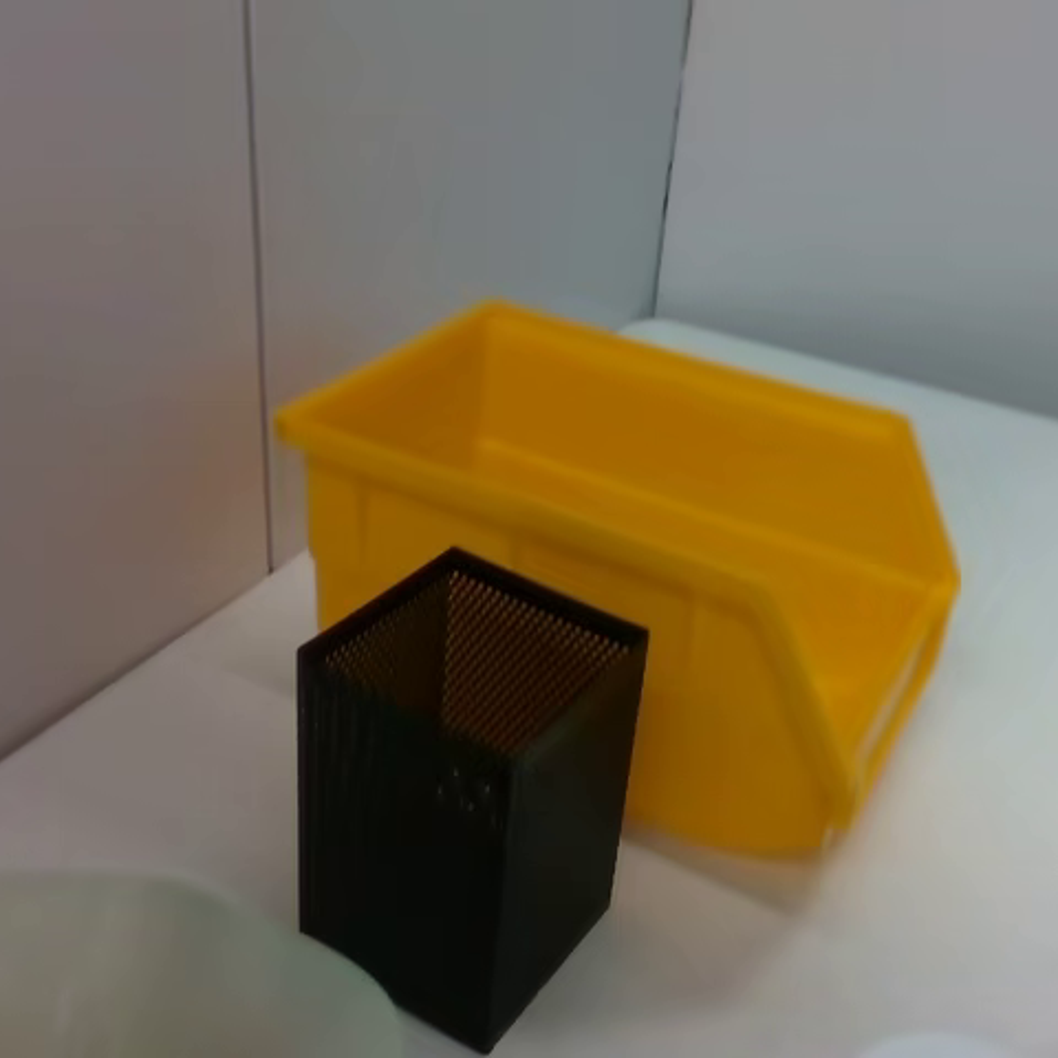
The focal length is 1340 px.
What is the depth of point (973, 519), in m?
0.69
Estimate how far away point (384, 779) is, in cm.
35.5
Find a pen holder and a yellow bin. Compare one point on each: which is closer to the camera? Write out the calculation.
Pen holder: at (468, 816), depth ≈ 34.8 cm
Yellow bin: at (631, 549), depth ≈ 40.6 cm
Compare the depths: 34.8 < 40.6
Closer to the camera: pen holder
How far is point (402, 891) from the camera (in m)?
0.37
